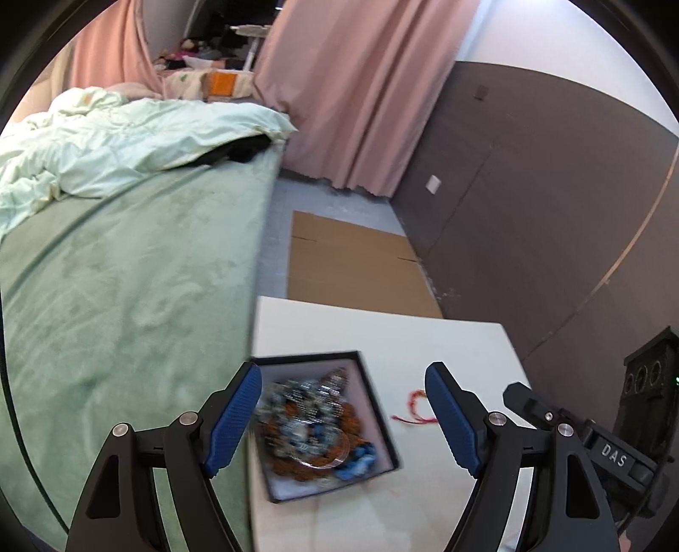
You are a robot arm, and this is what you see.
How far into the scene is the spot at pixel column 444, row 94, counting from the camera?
approximately 1160 mm
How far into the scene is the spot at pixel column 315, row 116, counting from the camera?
approximately 1227 mm
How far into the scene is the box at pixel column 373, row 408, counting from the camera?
approximately 211 mm
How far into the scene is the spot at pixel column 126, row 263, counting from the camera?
approximately 267 mm
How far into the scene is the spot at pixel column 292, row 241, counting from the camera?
approximately 1136 mm
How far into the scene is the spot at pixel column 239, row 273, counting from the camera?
approximately 336 mm
